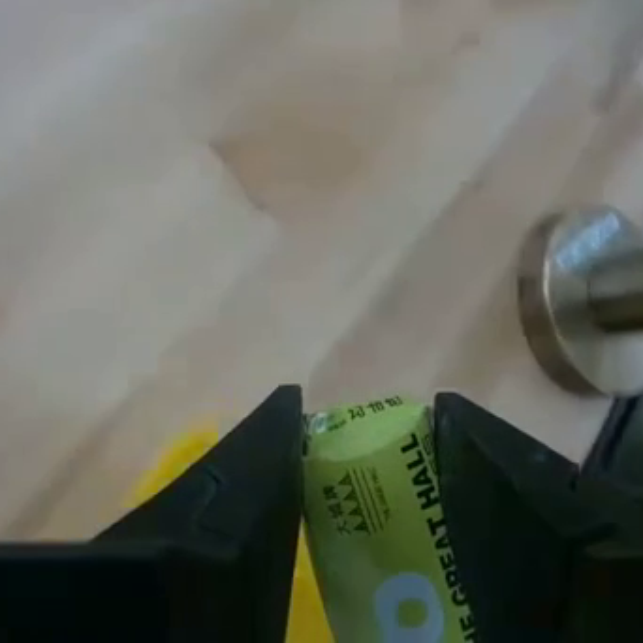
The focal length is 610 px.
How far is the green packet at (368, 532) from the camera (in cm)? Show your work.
Physical size ≈ 2.1 cm
Edge pixels: (309, 544), (443, 517)
Apparent size = √((443 − 309)² + (544 − 517)²) = 137 px
Depth = focal length × physical size / apparent size = 610 × 2.1 / 137 = 9.4 cm
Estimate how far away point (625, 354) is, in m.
0.316
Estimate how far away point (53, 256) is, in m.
0.200
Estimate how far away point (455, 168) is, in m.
0.300
